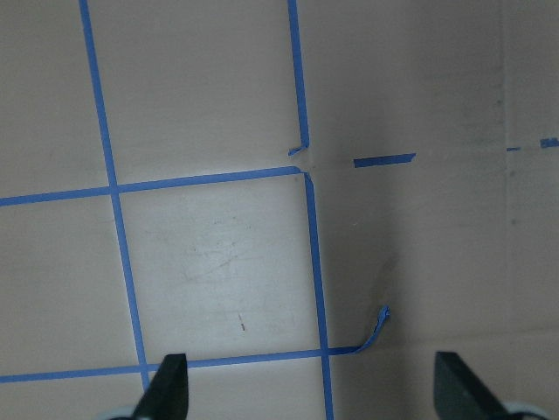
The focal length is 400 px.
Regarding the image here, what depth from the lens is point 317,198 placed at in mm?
499

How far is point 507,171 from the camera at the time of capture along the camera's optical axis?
0.490 meters

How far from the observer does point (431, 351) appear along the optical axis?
0.527m

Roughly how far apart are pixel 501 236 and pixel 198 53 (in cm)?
43.1

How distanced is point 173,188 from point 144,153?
5.5cm

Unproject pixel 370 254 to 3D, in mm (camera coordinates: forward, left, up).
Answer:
(509, -110, -56)

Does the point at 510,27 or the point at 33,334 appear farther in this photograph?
the point at 33,334

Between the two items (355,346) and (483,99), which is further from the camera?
(355,346)

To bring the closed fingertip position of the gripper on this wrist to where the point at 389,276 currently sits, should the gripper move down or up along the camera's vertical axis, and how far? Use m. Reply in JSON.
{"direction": "down", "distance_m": 0.026}

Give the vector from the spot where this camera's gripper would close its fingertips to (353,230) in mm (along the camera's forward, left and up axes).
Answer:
(344, -76, 32)

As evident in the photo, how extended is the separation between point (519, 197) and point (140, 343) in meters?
0.516

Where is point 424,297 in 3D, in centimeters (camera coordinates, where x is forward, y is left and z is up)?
(51.6, -18.1, -11.3)

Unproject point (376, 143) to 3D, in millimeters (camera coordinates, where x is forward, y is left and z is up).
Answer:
(488, -112, 80)

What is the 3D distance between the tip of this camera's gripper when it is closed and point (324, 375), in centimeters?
40.9

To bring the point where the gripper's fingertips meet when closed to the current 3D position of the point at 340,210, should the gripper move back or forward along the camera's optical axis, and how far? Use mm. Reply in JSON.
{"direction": "forward", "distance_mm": 341}

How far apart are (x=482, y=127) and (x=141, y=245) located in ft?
1.456

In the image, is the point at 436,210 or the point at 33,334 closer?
the point at 436,210

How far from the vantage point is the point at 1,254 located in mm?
518

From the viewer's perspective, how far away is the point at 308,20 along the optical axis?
468mm

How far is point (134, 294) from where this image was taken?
52.3 centimetres

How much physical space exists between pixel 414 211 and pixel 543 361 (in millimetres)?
267

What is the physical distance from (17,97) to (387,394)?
23.63 inches

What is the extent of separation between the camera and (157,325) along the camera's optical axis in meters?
0.529

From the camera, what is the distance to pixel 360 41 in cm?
47.1

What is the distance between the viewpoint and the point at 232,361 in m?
0.534
